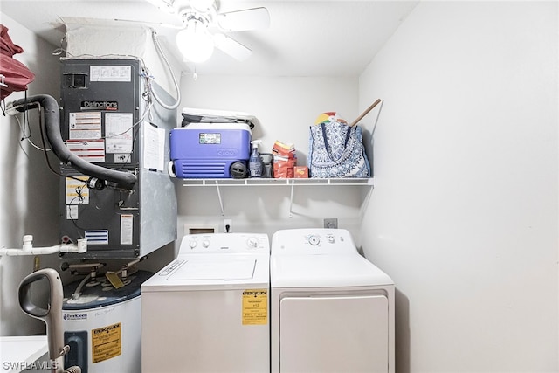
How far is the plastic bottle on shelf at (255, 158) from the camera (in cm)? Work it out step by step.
Endpoints: (255, 140), (255, 177)
Physical size: about 29.6 cm
Size in the image = 177 - 140 = 37 px
Focal length: about 220 px
Depth = focal length * physical size / size in the image = 220 * 29.6 / 37 = 176.0 cm
